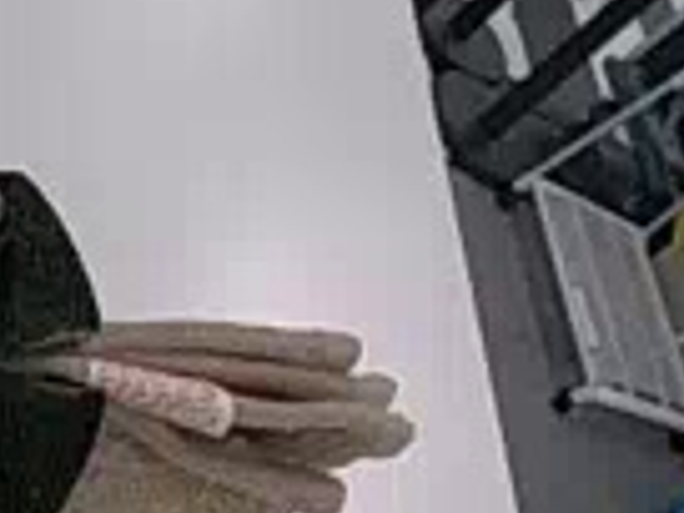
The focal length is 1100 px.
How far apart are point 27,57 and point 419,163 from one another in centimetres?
23.4

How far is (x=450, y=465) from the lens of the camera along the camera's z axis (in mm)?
517

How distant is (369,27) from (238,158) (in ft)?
0.61

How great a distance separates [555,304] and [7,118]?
6.309 feet

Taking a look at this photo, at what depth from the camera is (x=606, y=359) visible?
215.9cm

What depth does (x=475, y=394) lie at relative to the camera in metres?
0.56

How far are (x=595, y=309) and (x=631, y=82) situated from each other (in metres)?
0.85

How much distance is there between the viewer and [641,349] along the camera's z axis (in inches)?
89.59

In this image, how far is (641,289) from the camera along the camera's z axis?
241.9cm

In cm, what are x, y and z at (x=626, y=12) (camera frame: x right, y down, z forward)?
(57.8, -49.0, 220.7)

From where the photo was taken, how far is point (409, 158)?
25.23 inches

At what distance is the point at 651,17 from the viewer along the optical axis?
140.80 inches

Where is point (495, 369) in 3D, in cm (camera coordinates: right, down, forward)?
(29.0, 21.4, 202.2)

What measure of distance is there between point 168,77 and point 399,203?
0.14 metres

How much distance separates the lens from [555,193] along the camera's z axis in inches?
94.27

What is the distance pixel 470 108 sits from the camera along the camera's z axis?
8.196ft

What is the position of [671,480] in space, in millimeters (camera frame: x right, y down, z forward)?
(695, 472, 2211)
